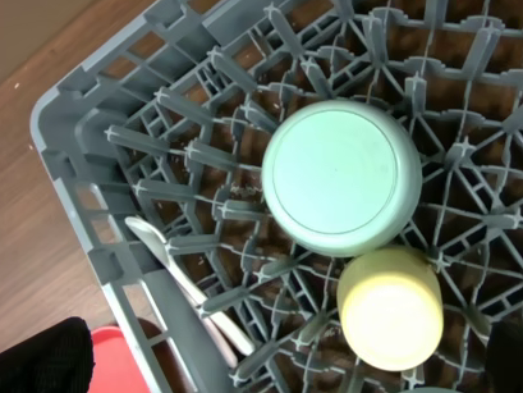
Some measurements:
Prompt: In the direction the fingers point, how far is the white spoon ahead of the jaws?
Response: It's 23.4 centimeters.

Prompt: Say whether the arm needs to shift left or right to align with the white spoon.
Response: The white spoon? left.

